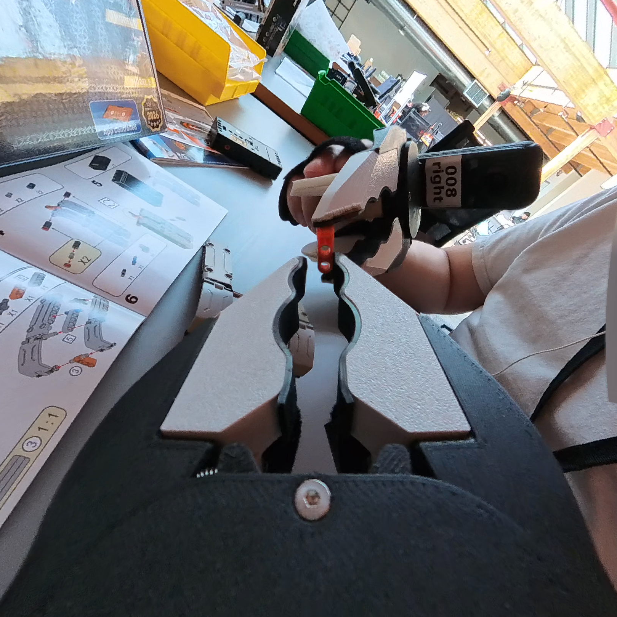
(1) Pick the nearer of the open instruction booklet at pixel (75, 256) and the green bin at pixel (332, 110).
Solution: Pretty sure it's the open instruction booklet.
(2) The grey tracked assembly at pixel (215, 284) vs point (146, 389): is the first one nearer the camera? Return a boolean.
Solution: false
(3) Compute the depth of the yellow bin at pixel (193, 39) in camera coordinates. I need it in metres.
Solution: I'd estimate 0.432 m.
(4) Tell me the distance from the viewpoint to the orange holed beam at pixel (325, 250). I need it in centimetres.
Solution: 13.7 cm.
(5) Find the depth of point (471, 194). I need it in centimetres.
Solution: I'd say 22.3 cm.
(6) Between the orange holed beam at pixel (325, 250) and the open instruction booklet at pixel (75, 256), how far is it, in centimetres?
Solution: Approximately 17.5 cm.
